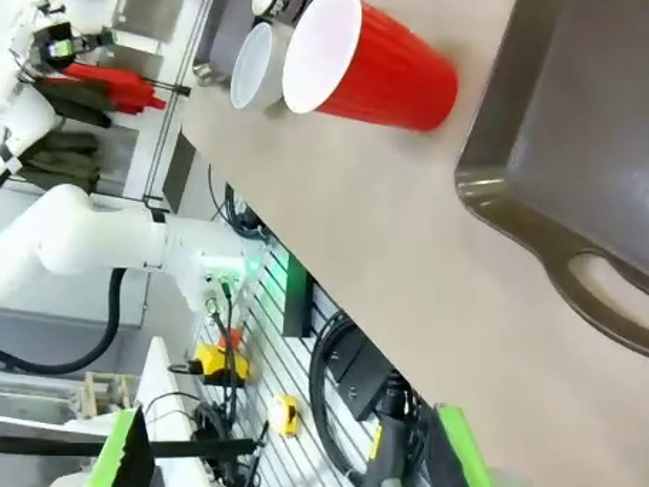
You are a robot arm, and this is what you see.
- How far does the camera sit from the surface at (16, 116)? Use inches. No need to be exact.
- Approximately 32 inches.
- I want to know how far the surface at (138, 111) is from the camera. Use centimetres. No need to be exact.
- Around 372 centimetres.
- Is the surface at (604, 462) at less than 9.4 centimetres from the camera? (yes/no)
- no
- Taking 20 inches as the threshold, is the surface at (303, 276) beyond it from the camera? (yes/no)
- yes
